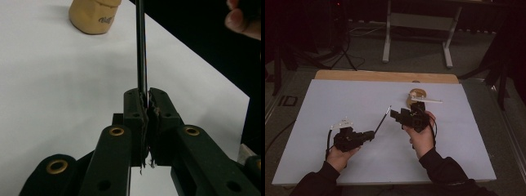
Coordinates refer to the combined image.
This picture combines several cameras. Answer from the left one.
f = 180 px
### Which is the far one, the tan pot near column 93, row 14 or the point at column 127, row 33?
point at column 127, row 33

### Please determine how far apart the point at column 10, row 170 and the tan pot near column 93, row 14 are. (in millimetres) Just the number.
258

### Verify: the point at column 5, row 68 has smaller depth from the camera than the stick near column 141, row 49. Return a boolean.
false

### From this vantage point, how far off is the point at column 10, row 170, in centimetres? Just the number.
13.3

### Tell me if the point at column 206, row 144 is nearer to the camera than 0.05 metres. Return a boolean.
false

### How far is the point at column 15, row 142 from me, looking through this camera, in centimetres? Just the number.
14.8

